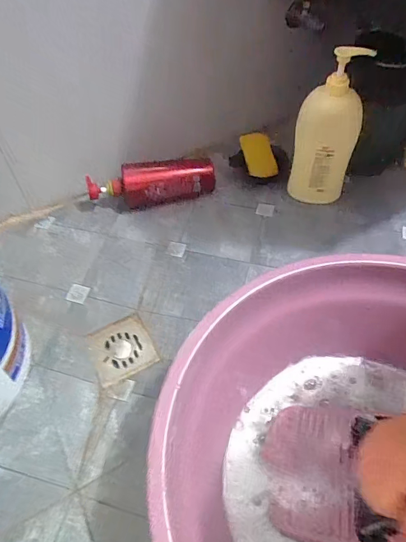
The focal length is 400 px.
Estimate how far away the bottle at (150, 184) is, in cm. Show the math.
Endpoints: (86, 189), (215, 178)
True size ≈ 26.4 cm
Size in the image = √((215 - 86)² + (189 - 178)²) = 129 px
Depth = focal length × true size / size in the image = 400 × 26.4 / 129 = 81.9 cm
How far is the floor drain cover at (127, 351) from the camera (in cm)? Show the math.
Endpoints: (94, 365), (151, 337)
True size ≈ 10.2 cm
Size in the image = √((151 - 94)² + (365 - 337)²) = 64 px
Depth = focal length × true size / size in the image = 400 × 10.2 / 64 = 63.7 cm
